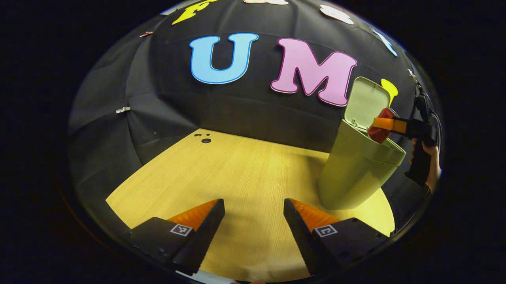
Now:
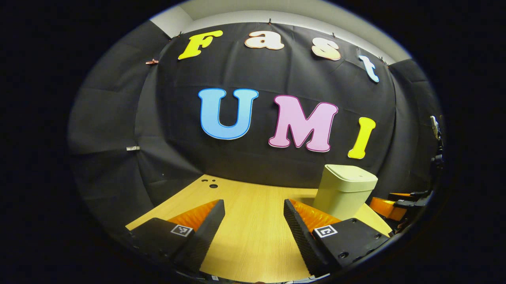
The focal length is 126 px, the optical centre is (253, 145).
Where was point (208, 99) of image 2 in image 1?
[199, 47]
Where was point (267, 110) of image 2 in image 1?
[269, 52]
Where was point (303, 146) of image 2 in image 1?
[314, 94]
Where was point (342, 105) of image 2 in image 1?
[362, 61]
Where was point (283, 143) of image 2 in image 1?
[289, 88]
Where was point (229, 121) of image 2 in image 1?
[223, 64]
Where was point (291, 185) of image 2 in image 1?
[298, 145]
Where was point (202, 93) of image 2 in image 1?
[194, 43]
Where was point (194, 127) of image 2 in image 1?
[185, 78]
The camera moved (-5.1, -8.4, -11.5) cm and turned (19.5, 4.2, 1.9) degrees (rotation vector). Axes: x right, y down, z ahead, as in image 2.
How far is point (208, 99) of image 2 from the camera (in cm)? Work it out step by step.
Same point in image 1: (199, 47)
Lens distortion: too large to triangulate
Depth ≈ 64.0 cm
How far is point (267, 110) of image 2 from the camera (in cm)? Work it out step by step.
Same point in image 1: (269, 52)
Lens distortion: too large to triangulate
Depth ≈ 63.9 cm
